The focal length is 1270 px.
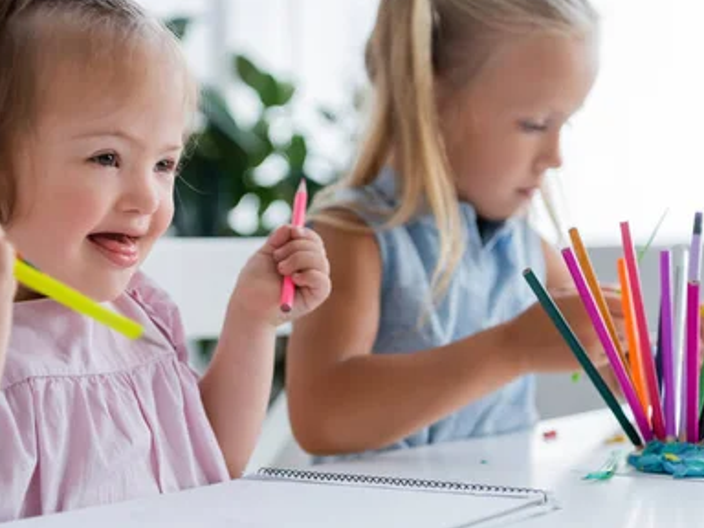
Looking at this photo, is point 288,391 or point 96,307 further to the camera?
point 288,391

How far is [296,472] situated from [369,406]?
353 millimetres

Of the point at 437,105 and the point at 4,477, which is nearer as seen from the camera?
the point at 4,477

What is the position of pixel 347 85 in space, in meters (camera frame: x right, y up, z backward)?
(-0.01, 0.39, -2.77)

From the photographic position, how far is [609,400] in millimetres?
844

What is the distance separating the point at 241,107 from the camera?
10.2 feet

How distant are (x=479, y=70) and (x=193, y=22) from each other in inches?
62.0

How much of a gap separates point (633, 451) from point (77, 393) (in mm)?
370

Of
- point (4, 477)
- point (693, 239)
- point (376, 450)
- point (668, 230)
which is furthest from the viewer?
point (668, 230)

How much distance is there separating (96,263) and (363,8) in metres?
2.15

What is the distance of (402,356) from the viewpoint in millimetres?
1087

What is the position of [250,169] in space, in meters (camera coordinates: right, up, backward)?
(-0.21, 0.19, -2.60)

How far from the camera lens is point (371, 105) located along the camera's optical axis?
130 cm

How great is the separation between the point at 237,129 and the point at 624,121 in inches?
29.9

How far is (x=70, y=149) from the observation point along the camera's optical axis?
741 millimetres

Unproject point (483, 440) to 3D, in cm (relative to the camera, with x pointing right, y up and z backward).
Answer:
(11, -14, -103)

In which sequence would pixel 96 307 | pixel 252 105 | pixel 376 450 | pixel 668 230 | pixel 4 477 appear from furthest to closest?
pixel 252 105 > pixel 668 230 > pixel 376 450 > pixel 4 477 > pixel 96 307

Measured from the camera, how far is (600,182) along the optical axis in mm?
2331

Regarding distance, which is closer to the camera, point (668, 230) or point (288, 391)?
point (288, 391)

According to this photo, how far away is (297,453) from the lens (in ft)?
5.37

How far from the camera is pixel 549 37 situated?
1212 millimetres

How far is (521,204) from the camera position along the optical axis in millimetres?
1259

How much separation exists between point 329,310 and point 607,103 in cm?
132
